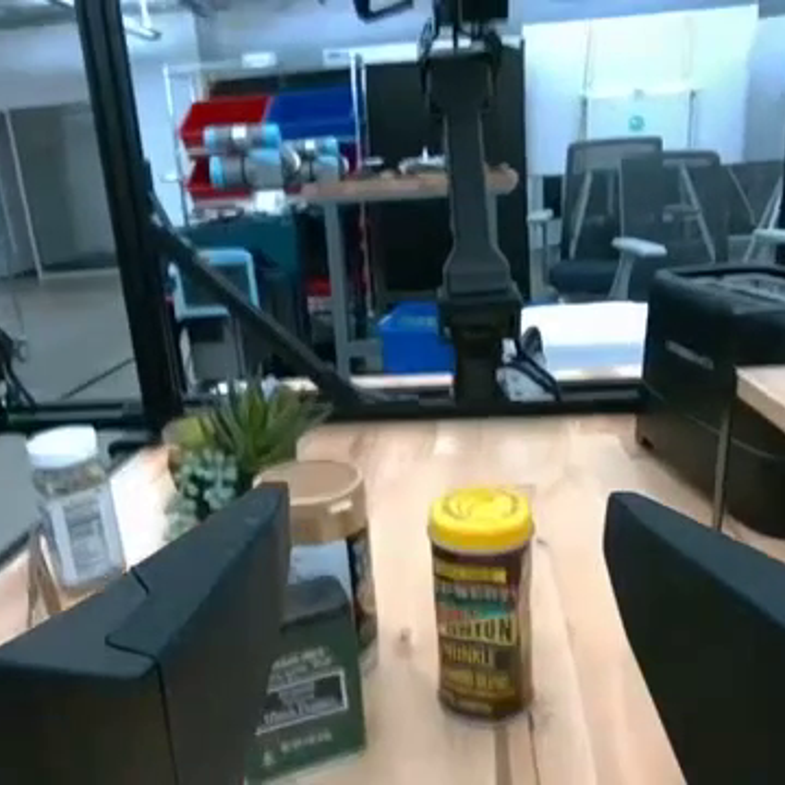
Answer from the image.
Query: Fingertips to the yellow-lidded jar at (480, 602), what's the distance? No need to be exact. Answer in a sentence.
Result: Measured at the fingertips, my distance to the yellow-lidded jar at (480, 602) is 23 cm.
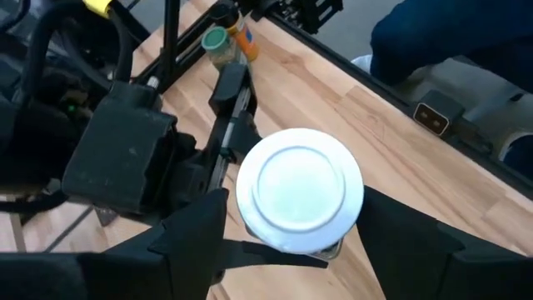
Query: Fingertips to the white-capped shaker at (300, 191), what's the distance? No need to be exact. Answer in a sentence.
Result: Measured at the fingertips, my distance to the white-capped shaker at (300, 191) is 2 cm.
